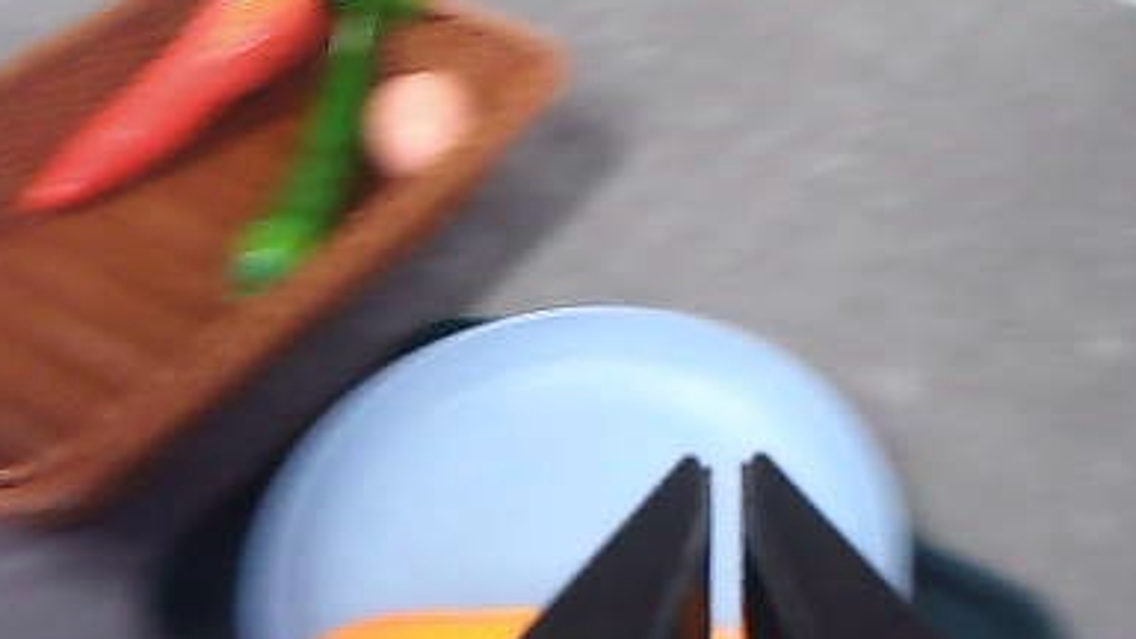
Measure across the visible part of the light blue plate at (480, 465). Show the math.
True size ≈ 21.0 cm
Edges: (238, 614), (845, 405)
Size in the image = sqrt((845 - 238)^2 + (614 - 405)^2) = 642 px
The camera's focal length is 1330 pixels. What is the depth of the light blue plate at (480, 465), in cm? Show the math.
Depth = focal length * true size / size in the image = 1330 * 21.0 / 642 = 43.5 cm
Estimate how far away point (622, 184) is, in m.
0.605
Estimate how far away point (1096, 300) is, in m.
0.564
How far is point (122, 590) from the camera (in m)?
0.432
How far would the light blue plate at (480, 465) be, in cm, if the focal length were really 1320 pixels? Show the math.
Depth = focal length * true size / size in the image = 1320 * 21.0 / 642 = 43.2 cm
